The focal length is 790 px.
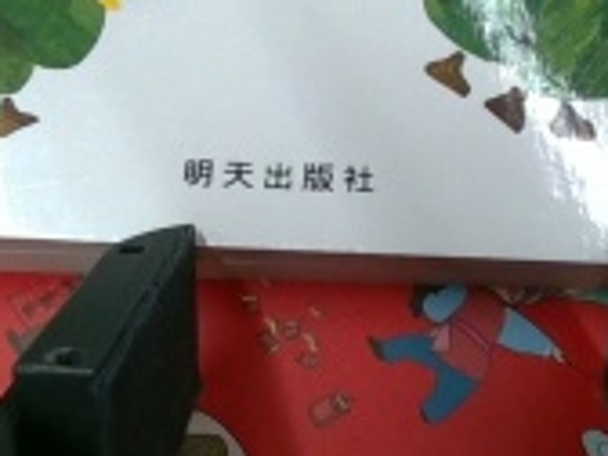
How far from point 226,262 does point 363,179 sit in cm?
1.9

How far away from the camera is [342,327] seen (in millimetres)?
110

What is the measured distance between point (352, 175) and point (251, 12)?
2.6 centimetres

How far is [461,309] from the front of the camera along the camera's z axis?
11.0 cm

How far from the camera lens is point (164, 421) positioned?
7.7 centimetres

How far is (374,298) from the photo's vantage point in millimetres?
111

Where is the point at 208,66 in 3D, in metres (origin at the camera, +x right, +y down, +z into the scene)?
(-0.012, -0.020, 0.098)

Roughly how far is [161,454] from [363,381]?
3.8cm

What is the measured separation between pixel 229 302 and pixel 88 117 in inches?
1.28

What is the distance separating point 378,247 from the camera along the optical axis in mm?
90

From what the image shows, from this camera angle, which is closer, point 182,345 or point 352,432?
point 182,345

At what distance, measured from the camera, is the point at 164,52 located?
9.9 cm

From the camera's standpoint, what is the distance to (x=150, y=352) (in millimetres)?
72

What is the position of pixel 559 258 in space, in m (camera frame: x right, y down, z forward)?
(0.029, 0.004, 0.089)

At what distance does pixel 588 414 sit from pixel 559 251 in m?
0.03

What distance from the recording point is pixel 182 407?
0.273 ft

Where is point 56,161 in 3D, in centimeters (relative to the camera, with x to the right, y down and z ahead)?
(-2.9, -0.8, 9.4)

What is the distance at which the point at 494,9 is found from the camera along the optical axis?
0.330 ft

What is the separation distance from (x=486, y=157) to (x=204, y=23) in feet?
0.13
